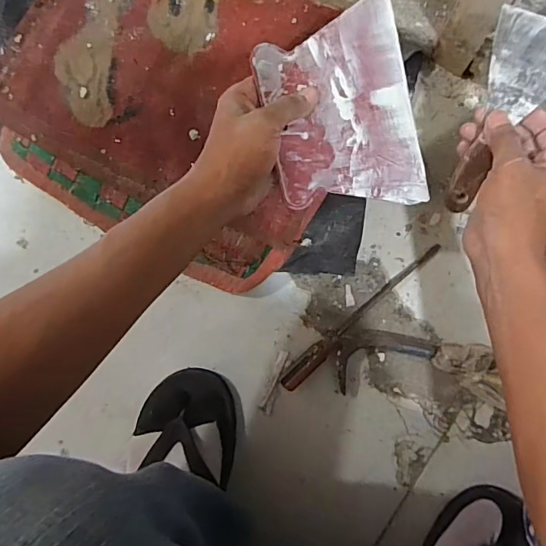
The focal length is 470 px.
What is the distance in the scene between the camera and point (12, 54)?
53.7cm

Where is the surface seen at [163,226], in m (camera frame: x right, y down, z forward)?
(-0.079, -0.035, 0.342)

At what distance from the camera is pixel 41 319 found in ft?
0.990

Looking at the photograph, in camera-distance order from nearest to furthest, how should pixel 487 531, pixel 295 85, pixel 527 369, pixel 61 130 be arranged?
1. pixel 527 369
2. pixel 295 85
3. pixel 487 531
4. pixel 61 130

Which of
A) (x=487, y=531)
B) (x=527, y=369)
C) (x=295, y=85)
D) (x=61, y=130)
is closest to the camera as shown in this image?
(x=527, y=369)

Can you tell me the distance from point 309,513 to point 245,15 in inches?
21.63

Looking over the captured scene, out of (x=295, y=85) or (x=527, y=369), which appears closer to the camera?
(x=527, y=369)

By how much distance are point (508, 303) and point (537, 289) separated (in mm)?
22

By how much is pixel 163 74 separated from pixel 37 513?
1.525 feet

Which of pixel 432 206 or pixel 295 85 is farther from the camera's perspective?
pixel 432 206

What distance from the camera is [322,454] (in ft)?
1.738

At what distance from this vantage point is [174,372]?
21.39 inches

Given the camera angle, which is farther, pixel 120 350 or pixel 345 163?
pixel 120 350

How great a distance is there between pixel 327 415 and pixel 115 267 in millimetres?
305

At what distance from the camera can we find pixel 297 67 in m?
0.372

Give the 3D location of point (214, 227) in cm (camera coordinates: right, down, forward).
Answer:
(-4.7, -3.7, 37.1)

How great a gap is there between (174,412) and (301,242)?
0.743ft

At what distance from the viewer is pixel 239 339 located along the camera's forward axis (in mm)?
540

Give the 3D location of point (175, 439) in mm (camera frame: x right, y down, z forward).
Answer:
(-99, 168, 505)

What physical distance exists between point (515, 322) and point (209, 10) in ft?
1.461

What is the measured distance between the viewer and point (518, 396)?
0.339 m

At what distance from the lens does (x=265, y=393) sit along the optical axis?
534mm

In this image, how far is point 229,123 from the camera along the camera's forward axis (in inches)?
13.74
